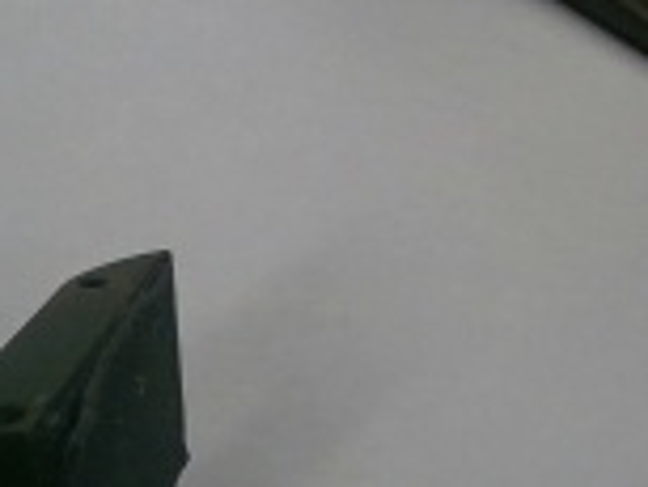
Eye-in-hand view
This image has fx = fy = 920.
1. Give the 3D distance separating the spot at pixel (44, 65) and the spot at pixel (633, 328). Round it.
5 inches.
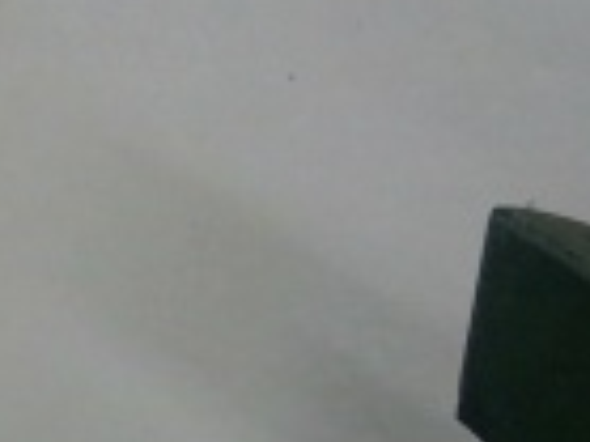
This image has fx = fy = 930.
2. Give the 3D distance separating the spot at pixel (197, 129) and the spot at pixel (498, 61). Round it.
2 inches.
